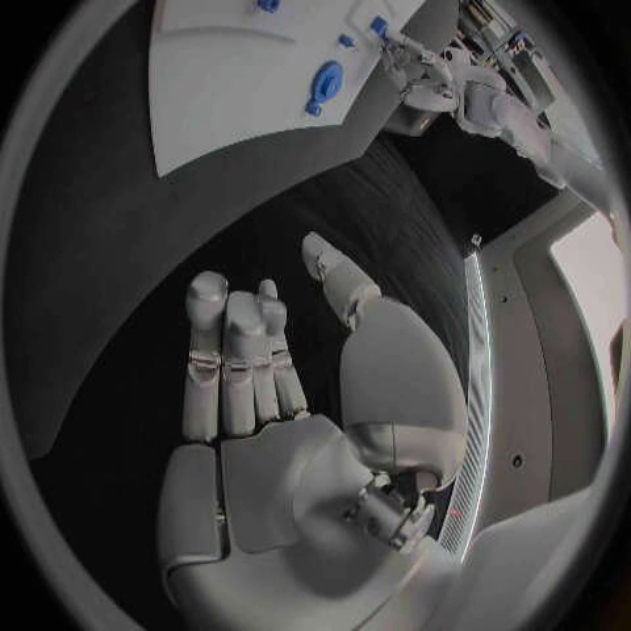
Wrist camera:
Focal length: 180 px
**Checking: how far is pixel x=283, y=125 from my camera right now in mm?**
210

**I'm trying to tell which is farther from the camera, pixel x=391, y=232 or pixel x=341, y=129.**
pixel x=391, y=232

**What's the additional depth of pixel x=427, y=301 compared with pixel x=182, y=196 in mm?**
1132

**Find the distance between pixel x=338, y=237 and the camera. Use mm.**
1005

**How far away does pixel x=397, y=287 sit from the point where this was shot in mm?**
1140

